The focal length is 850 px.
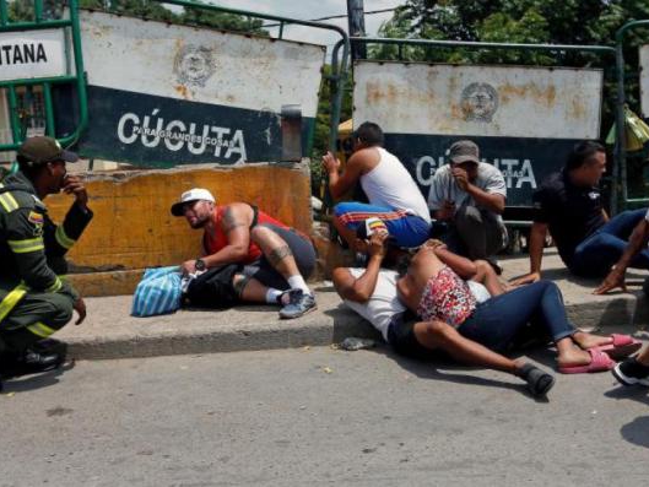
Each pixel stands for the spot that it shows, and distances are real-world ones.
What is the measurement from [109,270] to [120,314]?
70 cm

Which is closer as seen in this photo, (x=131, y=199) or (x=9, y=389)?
(x=9, y=389)

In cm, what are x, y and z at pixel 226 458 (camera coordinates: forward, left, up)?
(362, 41, -91)

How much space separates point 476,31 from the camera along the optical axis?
14.0 m

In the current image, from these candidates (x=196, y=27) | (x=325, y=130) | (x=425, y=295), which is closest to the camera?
(x=425, y=295)

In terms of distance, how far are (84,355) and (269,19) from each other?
2.97m

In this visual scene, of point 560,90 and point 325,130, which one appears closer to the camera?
point 560,90

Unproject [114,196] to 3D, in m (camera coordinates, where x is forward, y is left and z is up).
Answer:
(6.29, 1.53, 0.34)

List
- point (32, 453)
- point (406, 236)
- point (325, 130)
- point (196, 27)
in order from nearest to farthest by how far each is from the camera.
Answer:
point (32, 453), point (406, 236), point (196, 27), point (325, 130)

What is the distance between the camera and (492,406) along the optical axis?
4.11 m

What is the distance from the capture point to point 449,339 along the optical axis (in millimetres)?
4473

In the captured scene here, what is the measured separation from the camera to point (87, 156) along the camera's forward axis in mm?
6686

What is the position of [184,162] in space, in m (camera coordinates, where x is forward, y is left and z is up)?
(6.80, 1.11, 0.64)

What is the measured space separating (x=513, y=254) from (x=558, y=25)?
22.5ft

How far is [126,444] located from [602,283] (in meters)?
3.29

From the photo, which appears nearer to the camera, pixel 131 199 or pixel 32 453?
pixel 32 453

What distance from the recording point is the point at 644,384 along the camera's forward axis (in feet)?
13.8

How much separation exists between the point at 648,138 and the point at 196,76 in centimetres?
376

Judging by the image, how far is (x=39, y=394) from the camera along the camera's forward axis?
4645 millimetres

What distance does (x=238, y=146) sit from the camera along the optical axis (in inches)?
269

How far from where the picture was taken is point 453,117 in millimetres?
6966

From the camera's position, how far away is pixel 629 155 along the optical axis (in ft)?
24.3

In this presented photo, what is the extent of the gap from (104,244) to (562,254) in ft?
11.1
